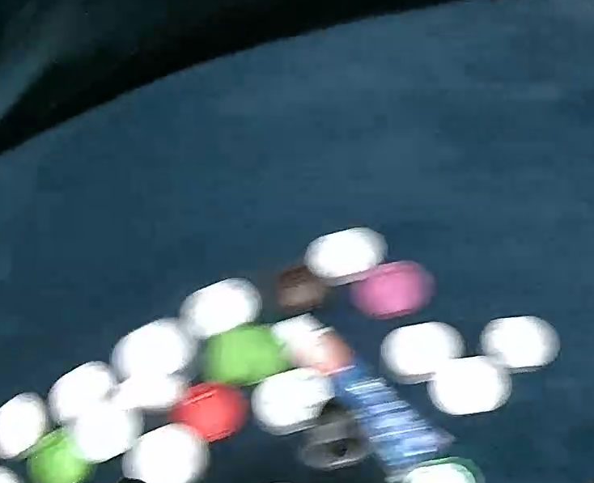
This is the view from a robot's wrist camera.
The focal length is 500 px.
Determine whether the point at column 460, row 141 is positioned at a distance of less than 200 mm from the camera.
nope
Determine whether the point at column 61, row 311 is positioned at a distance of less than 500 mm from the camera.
yep
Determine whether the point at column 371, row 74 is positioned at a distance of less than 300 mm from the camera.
nope
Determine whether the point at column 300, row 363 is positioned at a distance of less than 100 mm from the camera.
nope
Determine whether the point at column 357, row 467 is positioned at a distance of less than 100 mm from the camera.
nope
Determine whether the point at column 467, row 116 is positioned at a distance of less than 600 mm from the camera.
yep
